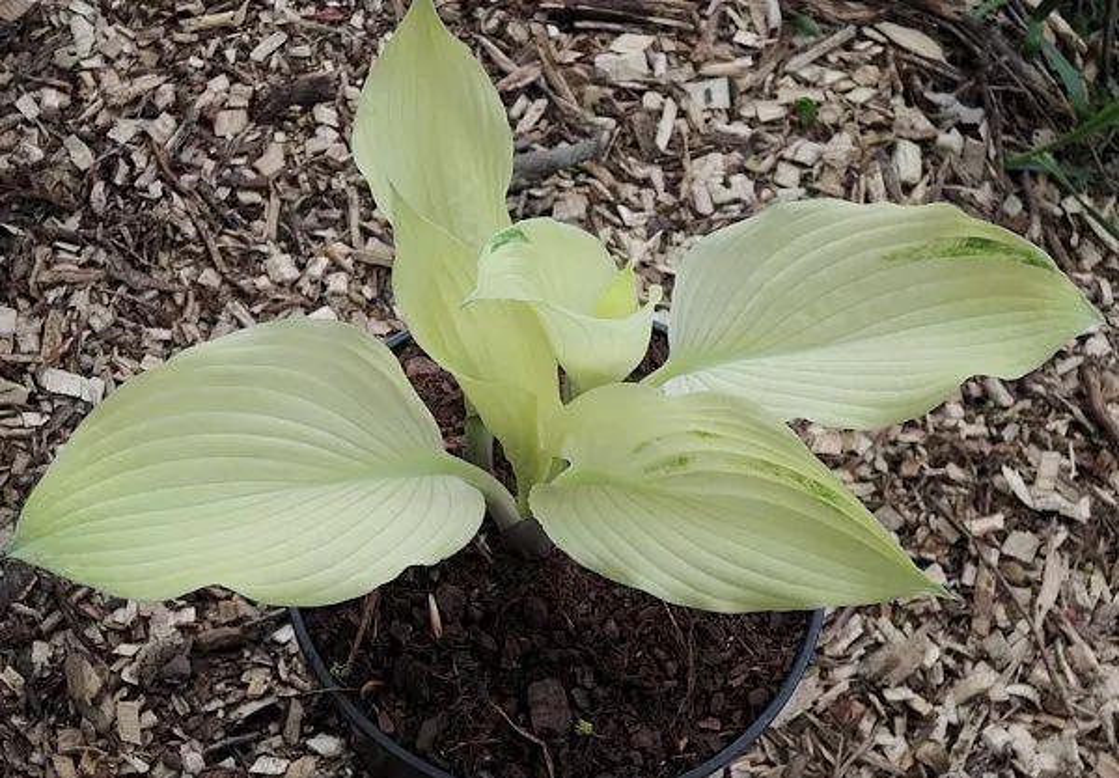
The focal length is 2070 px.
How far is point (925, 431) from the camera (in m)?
0.97
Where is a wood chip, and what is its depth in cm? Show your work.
Location: (912, 40)
Edges: (875, 25), (946, 60)
Apparent span = √((946 - 875)² + (60 - 25)²) = 79 px
Real span ≈ 4.1 cm
Distance from the camera = focal length · real span / apparent span = 2070 · 4.1 / 79 = 107.4 cm
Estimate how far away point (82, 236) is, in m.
0.95
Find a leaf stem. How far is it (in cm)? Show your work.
Location: (487, 489)
Edges: (448, 454), (519, 523)
Apparent span = √((519 - 448)² + (523 - 454)²) = 99 px
Real span ≈ 3.6 cm
Distance from the camera = focal length · real span / apparent span = 2070 · 3.6 / 99 = 75.3 cm
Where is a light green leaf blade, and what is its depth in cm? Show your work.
Location: (864, 312)
Edges: (674, 319), (1084, 301)
Apparent span = √((1084 - 674)² + (319 - 301)²) = 410 px
Real span ≈ 14.1 cm
Distance from the camera = focal length · real span / apparent span = 2070 · 14.1 / 410 = 71.2 cm
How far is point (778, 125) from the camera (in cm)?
103.8
